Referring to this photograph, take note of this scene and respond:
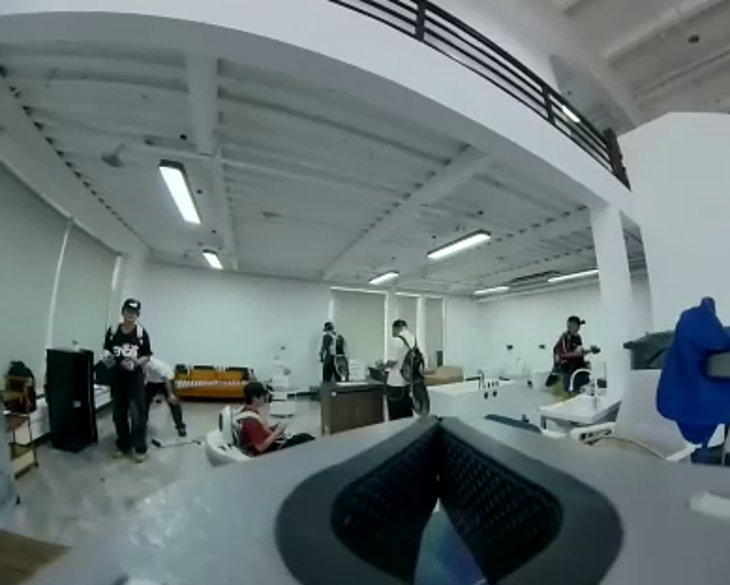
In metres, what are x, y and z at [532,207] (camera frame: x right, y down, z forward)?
(1.942, -1.027, 2.877)

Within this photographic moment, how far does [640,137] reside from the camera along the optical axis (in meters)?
2.33

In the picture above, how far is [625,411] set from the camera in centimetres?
109.1

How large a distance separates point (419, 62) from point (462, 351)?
5071 mm

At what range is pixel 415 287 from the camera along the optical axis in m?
5.75

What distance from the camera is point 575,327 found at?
358.7 cm

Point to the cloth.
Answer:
(695, 368)

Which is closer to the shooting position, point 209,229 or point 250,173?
point 250,173

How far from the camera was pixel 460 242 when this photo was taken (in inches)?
132.91

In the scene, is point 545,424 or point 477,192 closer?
point 545,424

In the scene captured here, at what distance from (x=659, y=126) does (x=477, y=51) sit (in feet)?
9.17

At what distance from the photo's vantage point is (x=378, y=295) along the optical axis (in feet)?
19.61

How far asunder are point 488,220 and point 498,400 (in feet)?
9.56

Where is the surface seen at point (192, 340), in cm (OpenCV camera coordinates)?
(-347.7, 95.2, 550.0)

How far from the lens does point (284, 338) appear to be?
5807 millimetres

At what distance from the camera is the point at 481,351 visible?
17.386 feet

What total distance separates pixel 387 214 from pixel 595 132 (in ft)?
9.94
